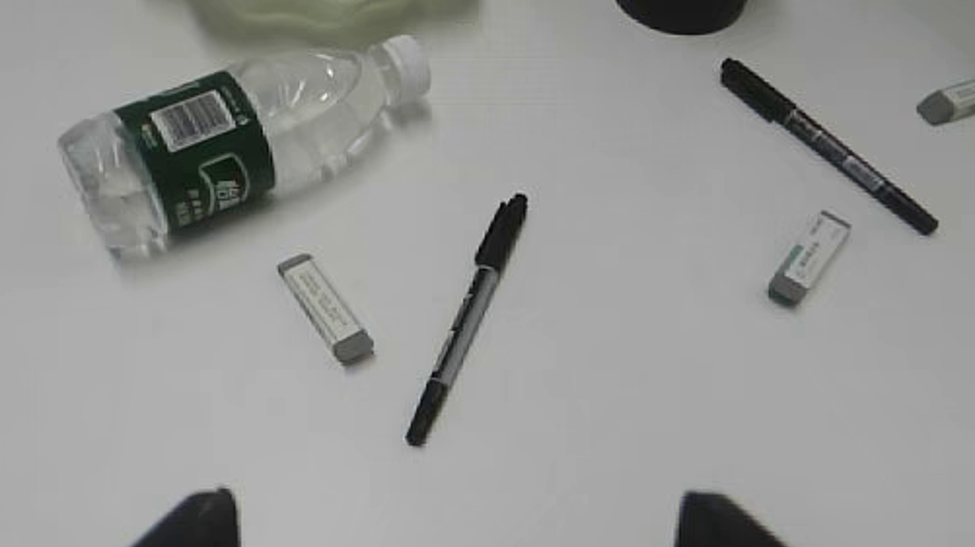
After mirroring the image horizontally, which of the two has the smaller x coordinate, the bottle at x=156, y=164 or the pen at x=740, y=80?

The pen

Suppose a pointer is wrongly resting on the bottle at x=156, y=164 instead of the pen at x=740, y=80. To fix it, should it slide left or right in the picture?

Right

